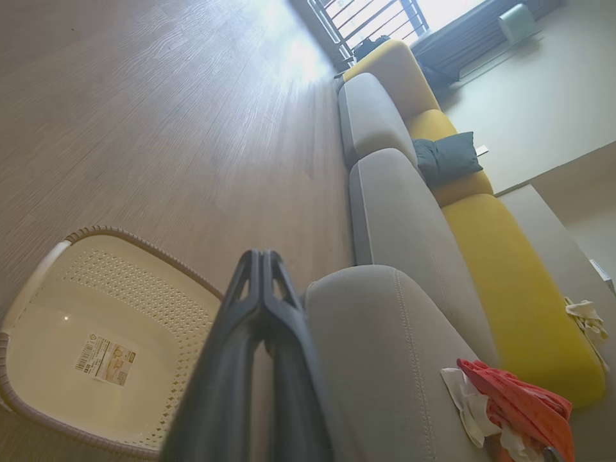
<question>Can you estimate how long the printed label is?</question>
<answer>0.075 metres</answer>
